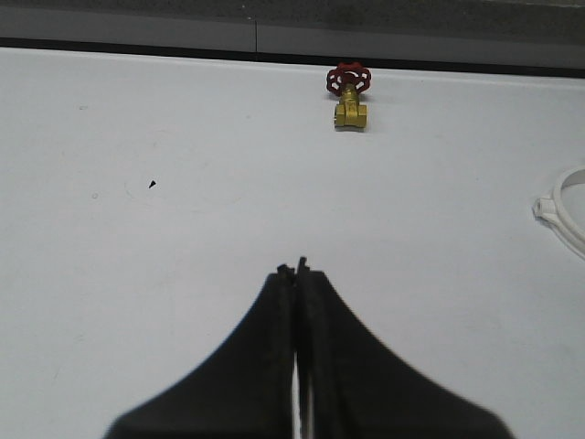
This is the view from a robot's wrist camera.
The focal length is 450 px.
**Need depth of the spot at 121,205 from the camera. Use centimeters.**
That's 40.9 cm.

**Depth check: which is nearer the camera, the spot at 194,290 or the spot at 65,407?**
The spot at 65,407.

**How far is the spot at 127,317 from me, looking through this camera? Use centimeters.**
That's 33.5 cm.

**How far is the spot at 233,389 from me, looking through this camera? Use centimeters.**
It's about 6.8 cm away.

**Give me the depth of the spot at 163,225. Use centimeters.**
It's 39.5 cm away.

